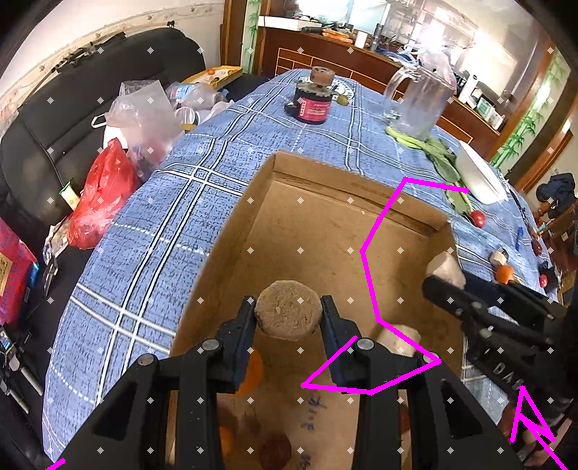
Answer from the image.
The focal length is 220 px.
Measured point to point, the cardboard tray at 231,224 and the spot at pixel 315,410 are 14.8 cm apart.
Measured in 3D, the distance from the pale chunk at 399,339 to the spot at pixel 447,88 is 38.8 cm.
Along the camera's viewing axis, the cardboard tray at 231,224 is 15.4 cm out.
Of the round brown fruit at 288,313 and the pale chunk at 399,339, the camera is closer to the round brown fruit.
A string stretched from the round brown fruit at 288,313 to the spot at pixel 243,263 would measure 8.9 cm.
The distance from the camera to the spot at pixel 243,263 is 17.6 cm.
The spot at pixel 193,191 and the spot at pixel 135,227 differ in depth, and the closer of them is the spot at pixel 135,227.
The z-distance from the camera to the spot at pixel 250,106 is 28.8 cm.
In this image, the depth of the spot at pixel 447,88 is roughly 22.8 cm.
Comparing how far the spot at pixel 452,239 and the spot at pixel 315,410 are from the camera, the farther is the spot at pixel 452,239.
